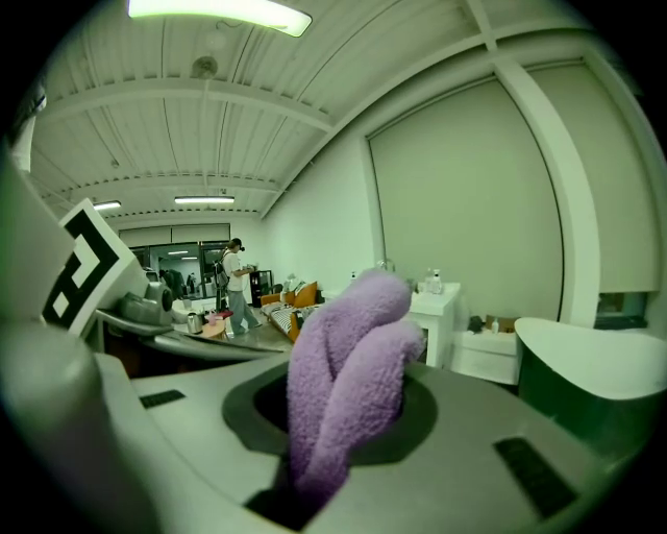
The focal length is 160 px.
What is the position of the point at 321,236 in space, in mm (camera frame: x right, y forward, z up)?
(-184, 2208, 462)

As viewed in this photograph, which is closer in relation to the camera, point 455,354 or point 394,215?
point 455,354

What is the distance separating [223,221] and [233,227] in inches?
14.12

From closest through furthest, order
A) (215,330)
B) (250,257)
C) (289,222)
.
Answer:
(215,330), (289,222), (250,257)

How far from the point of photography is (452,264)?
1.11 m

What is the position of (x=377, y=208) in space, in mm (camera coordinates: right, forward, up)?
(468, 1606, 654)

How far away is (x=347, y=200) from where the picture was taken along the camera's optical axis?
1.75 meters

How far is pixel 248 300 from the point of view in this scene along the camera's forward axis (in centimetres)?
415.0

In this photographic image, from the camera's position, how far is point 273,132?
1.67m

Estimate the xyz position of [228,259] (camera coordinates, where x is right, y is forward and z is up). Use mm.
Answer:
(-1560, 2071, 140)

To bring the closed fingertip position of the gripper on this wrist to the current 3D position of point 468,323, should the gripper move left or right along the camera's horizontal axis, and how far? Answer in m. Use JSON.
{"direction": "right", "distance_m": 1.012}

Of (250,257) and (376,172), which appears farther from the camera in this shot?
(250,257)

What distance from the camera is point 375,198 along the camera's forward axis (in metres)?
1.60

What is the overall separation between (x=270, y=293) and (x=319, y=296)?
234.7 cm

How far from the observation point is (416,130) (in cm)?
114.4

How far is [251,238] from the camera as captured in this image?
4314mm

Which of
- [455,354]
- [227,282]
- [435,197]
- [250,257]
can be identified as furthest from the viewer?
[250,257]

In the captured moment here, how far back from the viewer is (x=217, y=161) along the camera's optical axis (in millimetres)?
1882

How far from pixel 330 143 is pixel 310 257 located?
5.694 feet

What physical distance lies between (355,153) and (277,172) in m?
1.80

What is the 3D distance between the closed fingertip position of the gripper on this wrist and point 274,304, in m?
2.90

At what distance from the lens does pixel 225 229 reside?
13.194ft

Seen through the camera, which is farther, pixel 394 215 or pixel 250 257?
pixel 250 257

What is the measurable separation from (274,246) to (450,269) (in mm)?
3750

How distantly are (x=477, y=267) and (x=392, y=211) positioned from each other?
0.94 meters

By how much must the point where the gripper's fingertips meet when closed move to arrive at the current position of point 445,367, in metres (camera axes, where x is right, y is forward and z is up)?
(0.838, 0.813, -0.688)

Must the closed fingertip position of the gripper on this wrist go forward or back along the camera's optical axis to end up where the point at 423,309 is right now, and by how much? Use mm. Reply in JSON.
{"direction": "forward", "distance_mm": 599}
